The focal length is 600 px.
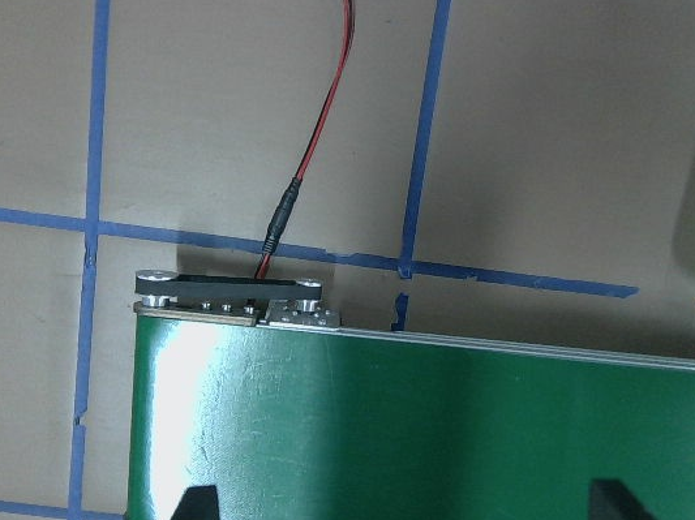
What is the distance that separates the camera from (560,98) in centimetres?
45.2

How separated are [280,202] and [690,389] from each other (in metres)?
0.318

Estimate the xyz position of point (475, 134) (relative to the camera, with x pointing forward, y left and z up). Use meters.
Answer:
(0.455, -0.095, 0.093)

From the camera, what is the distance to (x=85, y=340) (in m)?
0.470

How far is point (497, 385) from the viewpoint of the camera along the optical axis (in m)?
0.406

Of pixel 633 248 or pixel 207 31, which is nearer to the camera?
pixel 207 31

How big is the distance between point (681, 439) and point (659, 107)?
0.243 metres

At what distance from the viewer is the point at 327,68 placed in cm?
44.5

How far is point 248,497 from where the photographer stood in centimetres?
41.5

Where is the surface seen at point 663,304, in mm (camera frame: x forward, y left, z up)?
(476, -250, -35)

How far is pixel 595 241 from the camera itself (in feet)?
1.536

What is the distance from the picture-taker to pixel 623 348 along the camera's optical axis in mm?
481

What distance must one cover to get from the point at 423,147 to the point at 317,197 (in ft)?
0.287

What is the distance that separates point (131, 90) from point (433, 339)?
0.281 meters

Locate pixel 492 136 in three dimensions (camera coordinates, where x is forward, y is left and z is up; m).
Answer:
(0.455, -0.108, 0.093)

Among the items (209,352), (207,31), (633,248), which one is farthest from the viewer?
(633,248)

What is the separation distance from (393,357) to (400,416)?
0.138ft

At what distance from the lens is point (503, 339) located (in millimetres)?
477

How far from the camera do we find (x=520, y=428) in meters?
0.411

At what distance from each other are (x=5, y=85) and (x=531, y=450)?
455 millimetres

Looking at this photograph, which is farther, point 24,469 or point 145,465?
point 24,469

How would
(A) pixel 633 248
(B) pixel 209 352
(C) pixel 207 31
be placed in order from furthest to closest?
(A) pixel 633 248 > (C) pixel 207 31 > (B) pixel 209 352

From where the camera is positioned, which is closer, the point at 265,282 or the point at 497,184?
the point at 265,282
